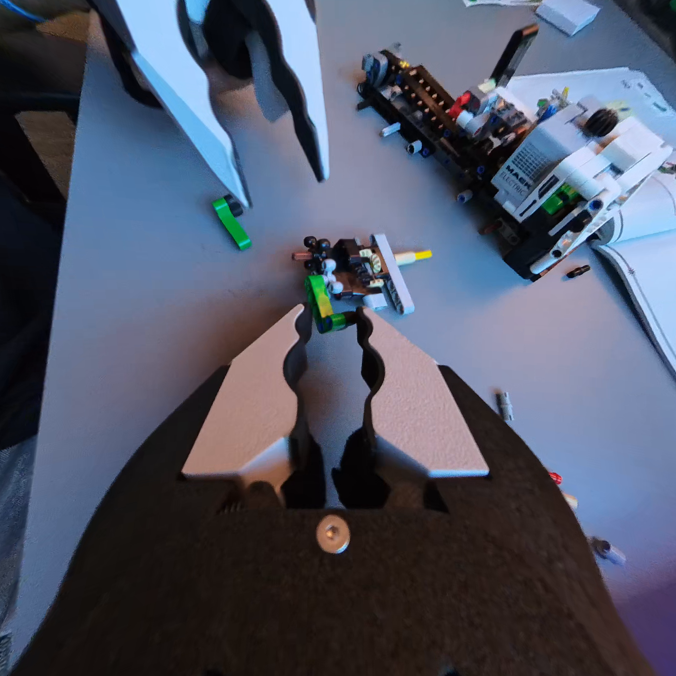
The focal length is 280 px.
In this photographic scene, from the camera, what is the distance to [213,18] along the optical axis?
0.144m

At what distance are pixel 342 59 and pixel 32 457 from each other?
1.395 feet

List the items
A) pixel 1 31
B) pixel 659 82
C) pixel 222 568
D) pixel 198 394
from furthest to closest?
pixel 659 82 → pixel 1 31 → pixel 198 394 → pixel 222 568

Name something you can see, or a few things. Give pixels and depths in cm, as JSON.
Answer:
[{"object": "grey table", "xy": [146, 311], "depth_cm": 16.1}, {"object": "small sub-assembly", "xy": [360, 272], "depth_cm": 16.2}, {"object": "loose green beam", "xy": [231, 222], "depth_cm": 17.5}, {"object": "open instruction booklet", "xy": [651, 234], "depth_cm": 21.4}, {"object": "partly built truck", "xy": [530, 171], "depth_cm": 16.1}]

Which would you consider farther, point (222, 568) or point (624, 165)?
point (624, 165)

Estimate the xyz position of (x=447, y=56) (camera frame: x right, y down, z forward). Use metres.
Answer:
(0.104, -0.267, 0.269)

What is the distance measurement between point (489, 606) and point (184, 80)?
0.187 m

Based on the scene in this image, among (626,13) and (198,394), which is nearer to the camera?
(198,394)

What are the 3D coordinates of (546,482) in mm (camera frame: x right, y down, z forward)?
(45, 31, 61)

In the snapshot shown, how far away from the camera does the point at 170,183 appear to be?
0.190 m

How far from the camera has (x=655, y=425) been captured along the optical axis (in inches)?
6.83

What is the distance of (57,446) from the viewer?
0.135 m

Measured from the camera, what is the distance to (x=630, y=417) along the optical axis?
0.174 metres

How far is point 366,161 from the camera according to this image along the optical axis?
216 millimetres

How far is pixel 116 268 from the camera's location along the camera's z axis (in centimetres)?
16.7

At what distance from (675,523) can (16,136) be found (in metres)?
0.658

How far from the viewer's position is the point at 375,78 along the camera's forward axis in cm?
22.8

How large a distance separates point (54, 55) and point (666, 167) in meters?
0.548
